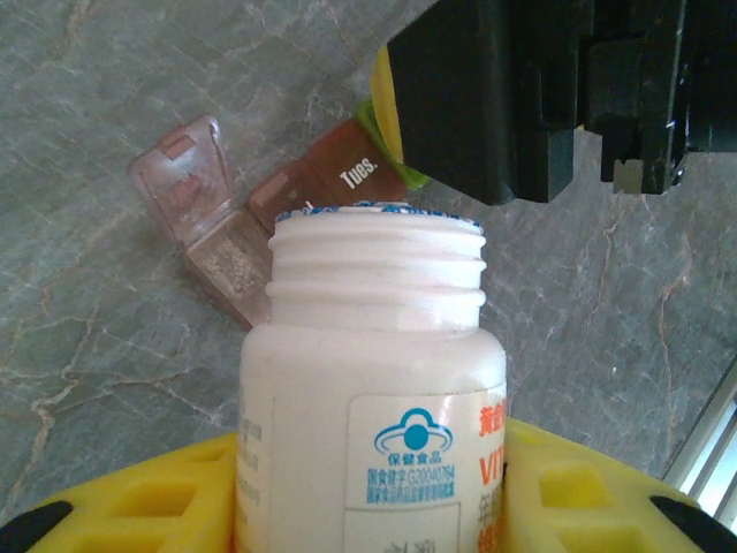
The uncapped white bottle at pixel (373, 346) and the surface at (286, 91): how much farther off is the second one, in mm? No need to be exact. Tell me briefly.
127 mm farther.
What distance is there between the uncapped white bottle at pixel (373, 346) and the surface at (475, 504), in mm? No need to be exact. Answer in a sentence.
It comes to 27 mm.
What's the 3D distance the surface at (83, 472) to the containers at pixel (249, 249), in mm? No need to be exact. Tell me briefly.
Just about 90 mm.
What distance is the surface at (347, 235) from the camera at, in mm? No need to be exact. Tell me briefly.
64 mm.
Report the depth value at the surface at (83, 472). (in mm) No need to be exact. Tell me briefly.
146 mm from the camera.
I'm wondering how far the surface at (286, 91) is from the surface at (347, 235). (in mm) No need to be exact. Answer in a sentence.
My estimate is 147 mm.
What's the distance to the containers at pixel (249, 249) from the camera position, in mm? No need to be exact. Tell me briefly.
Depth: 158 mm.
